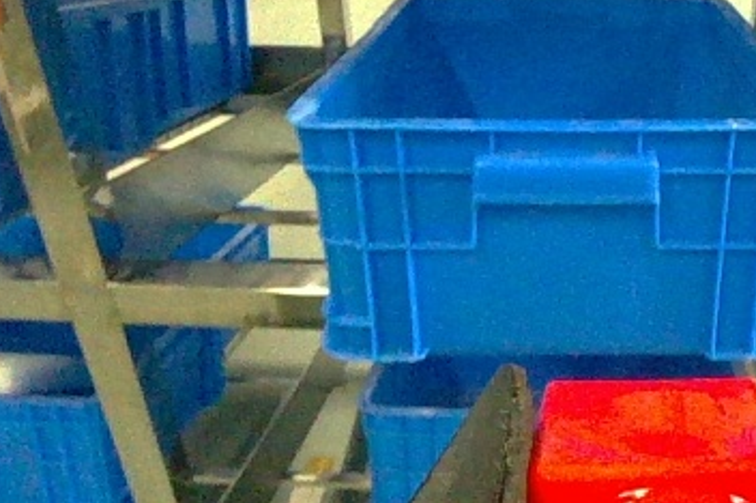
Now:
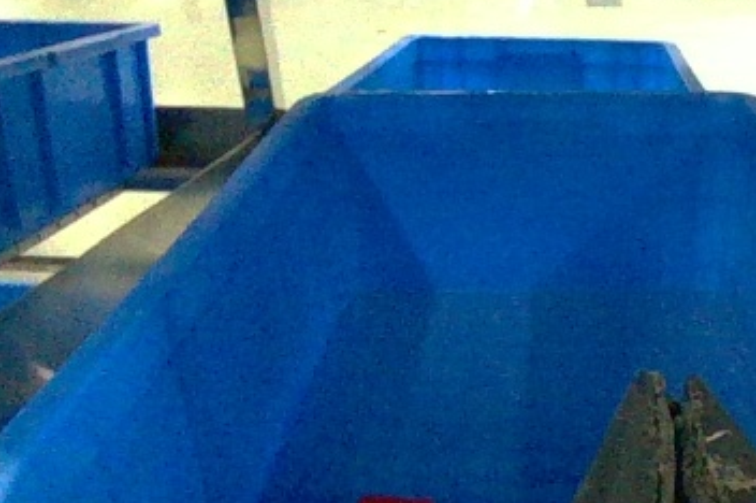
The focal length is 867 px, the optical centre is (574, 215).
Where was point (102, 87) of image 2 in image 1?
[217, 19]
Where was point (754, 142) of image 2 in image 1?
[718, 24]
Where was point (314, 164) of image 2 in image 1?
[411, 36]
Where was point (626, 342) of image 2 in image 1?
hidden
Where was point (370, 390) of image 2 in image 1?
hidden
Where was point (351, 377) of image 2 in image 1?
hidden
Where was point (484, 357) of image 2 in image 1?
hidden
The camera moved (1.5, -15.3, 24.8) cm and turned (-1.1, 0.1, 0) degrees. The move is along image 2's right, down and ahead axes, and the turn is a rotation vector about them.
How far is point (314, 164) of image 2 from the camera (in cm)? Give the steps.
In image 1: (411, 36)
Lens distortion: small
Corrected for the turn = (411, 36) rotated by (1.1, -0.1, 0) degrees = (409, 19)
Disparity in y = 19 − 164 = -145 px
Pixels from centre = 19 − 215 = -196 px
Depth = (focal length × move down − pixels from centre × move ahead) / disparity = (867 × (-15.3) − (-196) × 24.8) / (-145) = (-13265.1 − (-4860.8)) / (-145) = -8404.3 / (-145) = 58.0 cm
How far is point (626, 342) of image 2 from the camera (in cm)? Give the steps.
In image 1: hidden, so can't triangulate
Depth ≈ 61.7 cm
